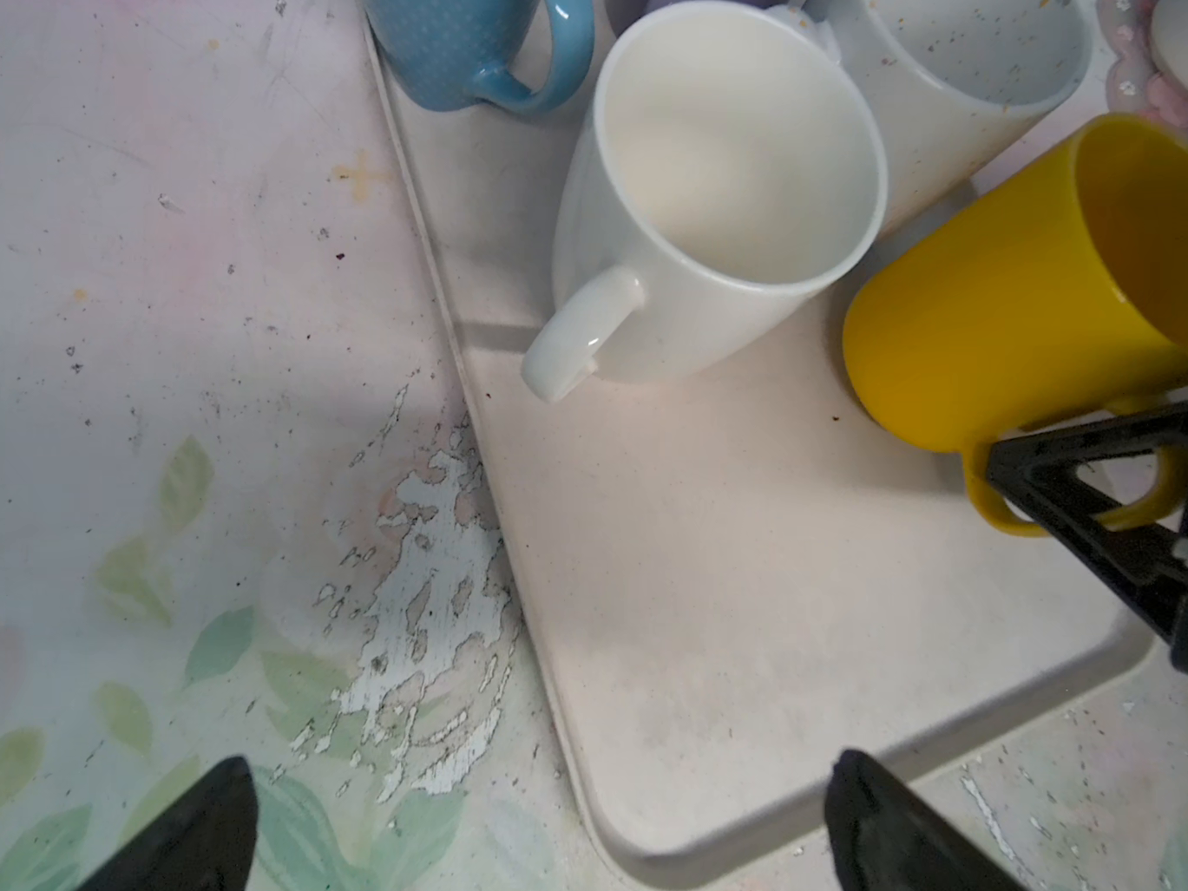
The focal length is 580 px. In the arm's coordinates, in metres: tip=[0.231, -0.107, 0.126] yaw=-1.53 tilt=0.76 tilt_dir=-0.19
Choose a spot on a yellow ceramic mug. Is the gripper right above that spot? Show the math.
Yellow ceramic mug: at (991, 325)
Going straight down, the gripper lands at: (471, 670)
Error right in the picture ≈ 0.156 m
Error up in the picture ≈ 0.102 m
Picture right, in the arm's axes = (cos(yaw), sin(yaw)) = (cos(-1.53), sin(-1.53)) = (0.041, -0.999)
Picture up, in the arm's axes = (-sin(yaw), cos(yaw)) = (0.999, 0.041)
Move = error right * picture right + error up * picture up = 0.156 * (0.041, -0.999) + 0.102 * (0.999, 0.041) = (0.108, -0.152) m
Goal = tip + move = (0.231, -0.107) + (0.108, -0.152) = (0.339, -0.259) m
Distance to move = sqrt(0.108^2 + (-0.152)^2) = 0.186 m
Lined up (within 0.02 m)? 0.186 >= 0.02, so no
